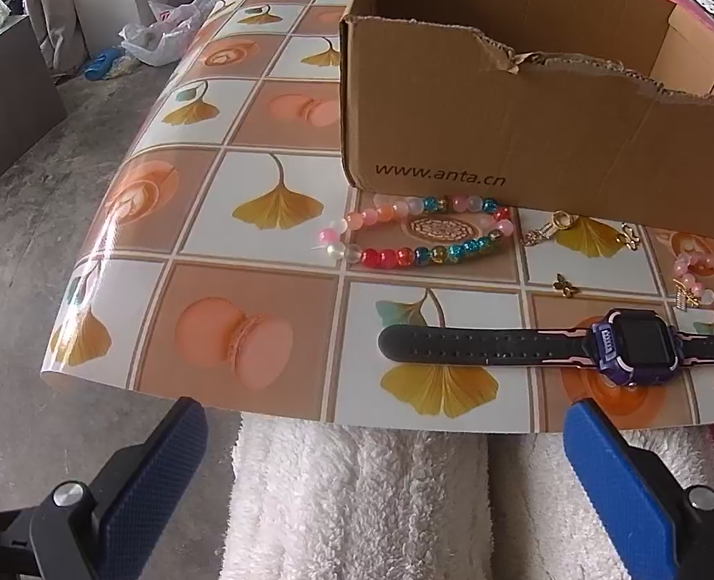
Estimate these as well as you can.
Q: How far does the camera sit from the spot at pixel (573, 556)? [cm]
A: around 18.6 cm
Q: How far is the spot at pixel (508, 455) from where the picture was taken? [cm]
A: around 23.0 cm
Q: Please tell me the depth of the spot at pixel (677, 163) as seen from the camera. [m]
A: around 0.203 m
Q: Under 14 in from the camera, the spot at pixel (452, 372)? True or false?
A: true
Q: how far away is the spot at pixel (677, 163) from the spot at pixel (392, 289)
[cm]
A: around 18.8 cm
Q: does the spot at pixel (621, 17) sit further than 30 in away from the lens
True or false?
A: false
